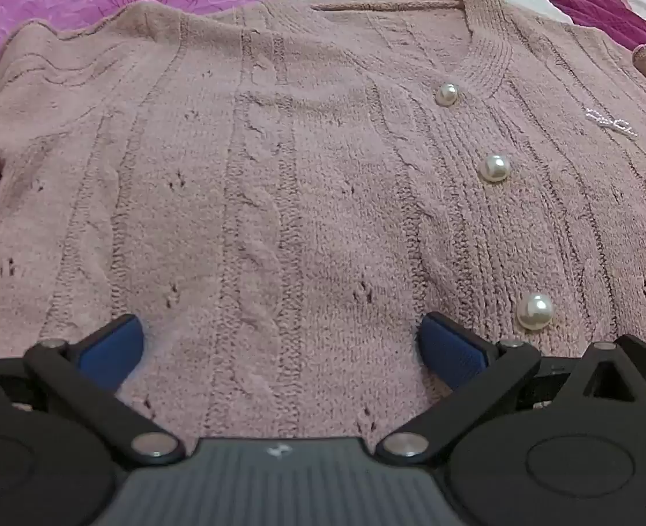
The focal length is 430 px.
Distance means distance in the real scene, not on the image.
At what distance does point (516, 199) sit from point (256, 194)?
105 mm

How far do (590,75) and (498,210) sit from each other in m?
0.184

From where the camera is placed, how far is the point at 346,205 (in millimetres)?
163

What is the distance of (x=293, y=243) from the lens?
153mm

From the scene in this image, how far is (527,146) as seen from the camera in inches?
7.36

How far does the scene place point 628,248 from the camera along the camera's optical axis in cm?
15.0

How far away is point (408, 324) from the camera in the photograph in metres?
0.137

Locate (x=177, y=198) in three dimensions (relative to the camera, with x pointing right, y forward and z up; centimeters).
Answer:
(-5.8, 16.5, 2.5)

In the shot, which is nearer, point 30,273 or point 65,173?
point 30,273

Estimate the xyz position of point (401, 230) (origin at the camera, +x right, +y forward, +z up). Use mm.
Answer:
(29, 157, 12)

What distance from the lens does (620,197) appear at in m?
0.168

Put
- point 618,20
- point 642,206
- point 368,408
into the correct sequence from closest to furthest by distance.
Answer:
1. point 368,408
2. point 642,206
3. point 618,20

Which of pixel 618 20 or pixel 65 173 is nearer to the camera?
pixel 65 173

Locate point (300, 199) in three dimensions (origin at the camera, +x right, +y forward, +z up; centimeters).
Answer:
(-0.8, 16.4, 2.4)

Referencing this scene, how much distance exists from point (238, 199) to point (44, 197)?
8.8cm

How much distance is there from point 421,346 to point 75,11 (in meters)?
0.365

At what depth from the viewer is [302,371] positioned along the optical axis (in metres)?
0.129

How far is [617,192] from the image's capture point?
16.9 centimetres

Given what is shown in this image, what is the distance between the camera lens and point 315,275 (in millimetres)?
147

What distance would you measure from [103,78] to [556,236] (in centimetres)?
26.0

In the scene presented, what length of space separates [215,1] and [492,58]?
23.5 centimetres

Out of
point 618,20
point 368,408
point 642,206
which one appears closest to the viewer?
point 368,408

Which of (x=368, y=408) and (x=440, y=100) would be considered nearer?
(x=368, y=408)
